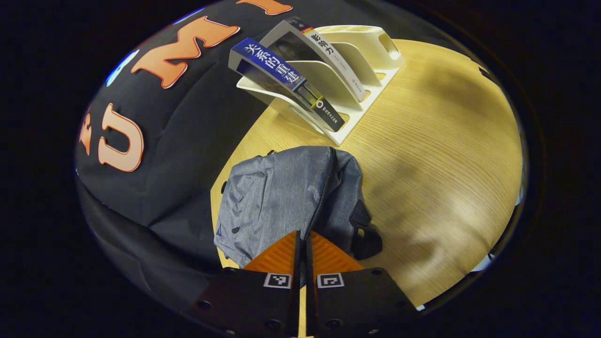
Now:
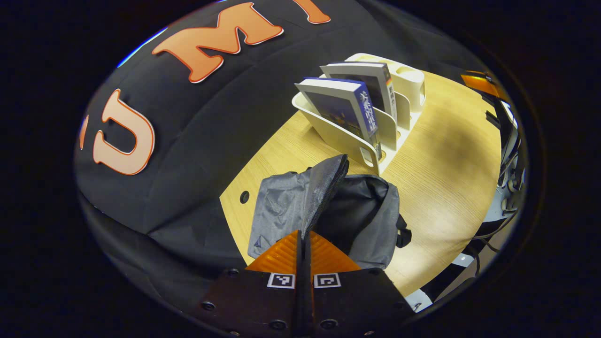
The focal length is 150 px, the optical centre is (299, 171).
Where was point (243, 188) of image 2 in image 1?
[224, 179]
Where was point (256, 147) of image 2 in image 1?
[236, 137]
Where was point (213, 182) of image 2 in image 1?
[201, 175]
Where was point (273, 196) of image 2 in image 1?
[235, 182]
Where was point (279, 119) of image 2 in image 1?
[254, 107]
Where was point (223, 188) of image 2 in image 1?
[212, 181]
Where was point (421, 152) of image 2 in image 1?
[401, 108]
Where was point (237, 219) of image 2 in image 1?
[218, 210]
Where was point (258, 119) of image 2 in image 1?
[231, 109]
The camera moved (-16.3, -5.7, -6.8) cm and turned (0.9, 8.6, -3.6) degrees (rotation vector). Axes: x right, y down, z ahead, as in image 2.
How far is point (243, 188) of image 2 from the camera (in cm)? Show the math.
Same point in image 1: (224, 179)
Lens distortion: too large to triangulate
Depth ≈ 59.0 cm
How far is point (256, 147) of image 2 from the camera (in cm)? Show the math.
Same point in image 1: (236, 137)
Lens distortion: too large to triangulate
Depth ≈ 61.7 cm
